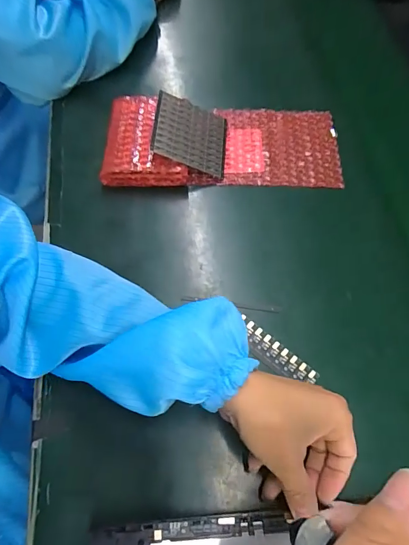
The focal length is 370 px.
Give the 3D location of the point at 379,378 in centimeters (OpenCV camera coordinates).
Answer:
(15.9, 9.7, 33.0)

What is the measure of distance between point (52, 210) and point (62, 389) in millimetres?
202

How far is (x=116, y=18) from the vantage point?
527 millimetres

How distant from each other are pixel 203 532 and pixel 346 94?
922 millimetres

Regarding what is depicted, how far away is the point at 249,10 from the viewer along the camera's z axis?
0.717 meters

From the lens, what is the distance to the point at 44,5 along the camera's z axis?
0.482 meters

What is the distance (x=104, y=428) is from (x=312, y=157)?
0.373 metres

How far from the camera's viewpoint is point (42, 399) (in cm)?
31.3

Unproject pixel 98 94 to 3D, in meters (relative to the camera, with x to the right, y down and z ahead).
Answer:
(-0.146, -0.238, 0.527)

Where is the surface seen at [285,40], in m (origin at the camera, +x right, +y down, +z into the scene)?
(0.146, -0.413, 0.722)

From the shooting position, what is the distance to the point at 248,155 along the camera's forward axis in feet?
1.495

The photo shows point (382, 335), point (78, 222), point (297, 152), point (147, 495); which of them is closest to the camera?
point (147, 495)

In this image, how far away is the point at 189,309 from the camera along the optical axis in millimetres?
258

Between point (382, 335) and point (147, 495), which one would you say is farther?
point (382, 335)

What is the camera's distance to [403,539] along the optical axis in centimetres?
12.4

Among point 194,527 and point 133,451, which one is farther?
point 133,451

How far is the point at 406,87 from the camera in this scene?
34.57 inches

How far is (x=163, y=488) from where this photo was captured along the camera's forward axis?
28.7 cm

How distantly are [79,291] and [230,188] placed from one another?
23.1 centimetres

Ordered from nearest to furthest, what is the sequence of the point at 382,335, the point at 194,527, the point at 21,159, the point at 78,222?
the point at 194,527 → the point at 382,335 → the point at 78,222 → the point at 21,159

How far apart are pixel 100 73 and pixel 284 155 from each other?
0.274 metres

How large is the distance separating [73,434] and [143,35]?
54.6 centimetres

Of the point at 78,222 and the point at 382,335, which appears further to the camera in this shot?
the point at 78,222
